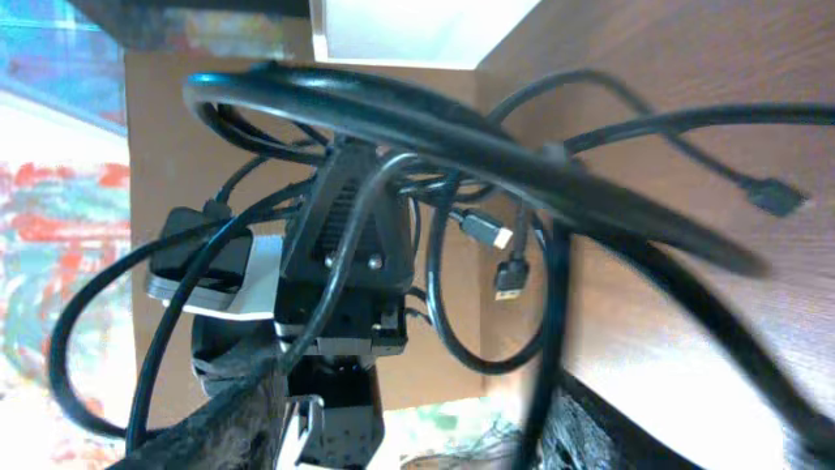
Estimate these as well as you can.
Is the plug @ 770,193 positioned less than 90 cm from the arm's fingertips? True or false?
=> True.
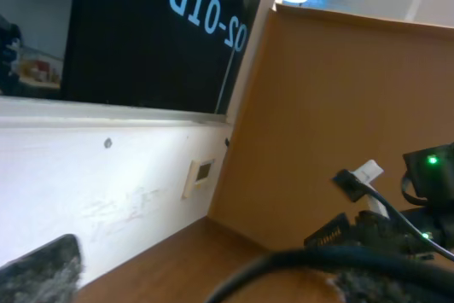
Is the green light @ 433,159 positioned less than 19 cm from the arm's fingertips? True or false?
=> False.
